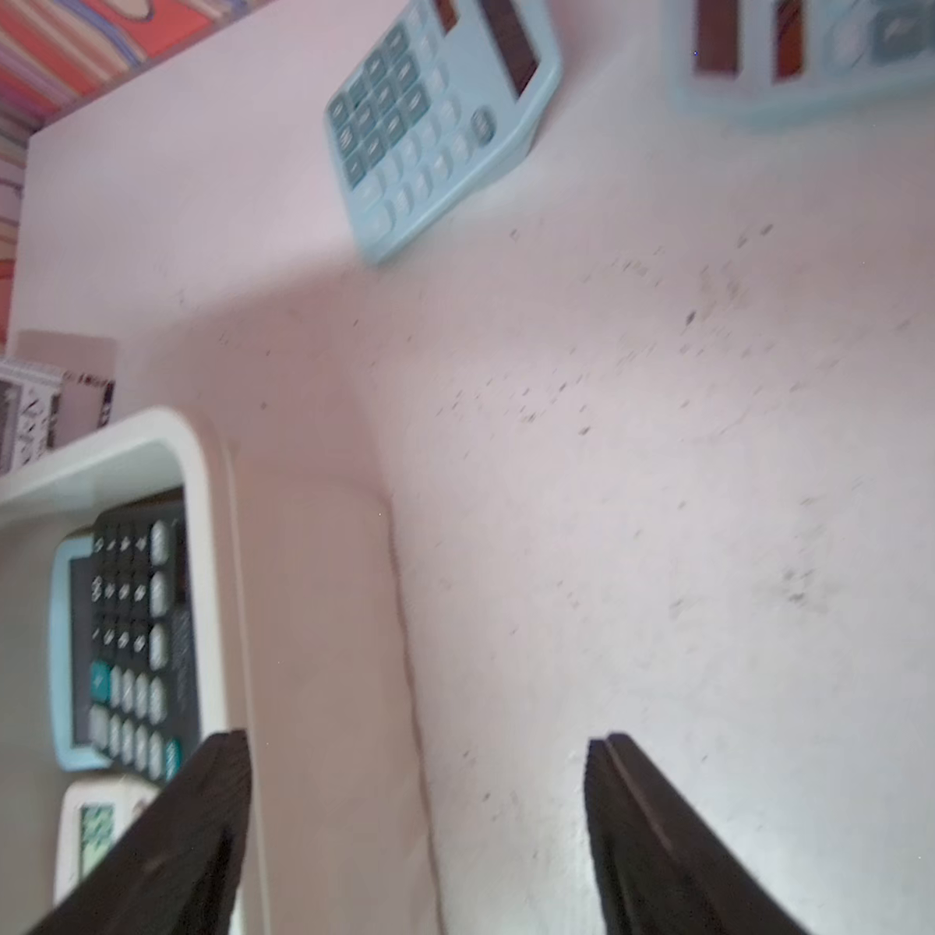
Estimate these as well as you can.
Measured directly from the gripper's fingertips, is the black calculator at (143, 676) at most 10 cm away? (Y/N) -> N.
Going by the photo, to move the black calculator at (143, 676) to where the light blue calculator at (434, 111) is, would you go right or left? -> Right.
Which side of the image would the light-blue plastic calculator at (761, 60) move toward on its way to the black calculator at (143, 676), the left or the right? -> Left.
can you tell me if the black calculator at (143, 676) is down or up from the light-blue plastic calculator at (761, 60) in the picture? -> Down.
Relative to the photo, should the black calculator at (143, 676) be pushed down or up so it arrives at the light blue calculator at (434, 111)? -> Up.
